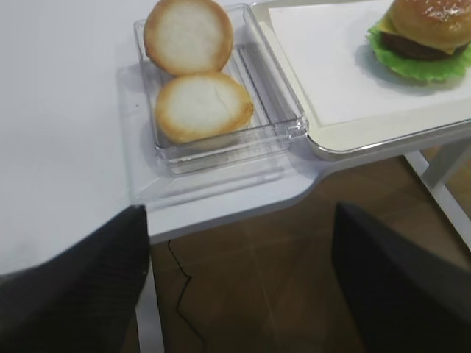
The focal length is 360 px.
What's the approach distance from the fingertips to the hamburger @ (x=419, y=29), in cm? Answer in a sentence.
Projected onto the approach axis, the distance from the fingertips to the hamburger @ (x=419, y=29) comes to 28.9 cm.
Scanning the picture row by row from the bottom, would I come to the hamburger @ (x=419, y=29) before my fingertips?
Nope.
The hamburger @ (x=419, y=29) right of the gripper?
Yep.
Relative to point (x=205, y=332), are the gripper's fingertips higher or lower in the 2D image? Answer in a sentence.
The gripper's fingertips are higher in the 2D image.
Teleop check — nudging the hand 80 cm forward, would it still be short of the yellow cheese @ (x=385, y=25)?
Nope.
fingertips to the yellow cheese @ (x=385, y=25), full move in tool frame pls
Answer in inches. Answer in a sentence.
The TCP reaches the yellow cheese @ (x=385, y=25) after a tool-frame translation of 6.6 in right, 2.4 in up and 12.7 in forward.
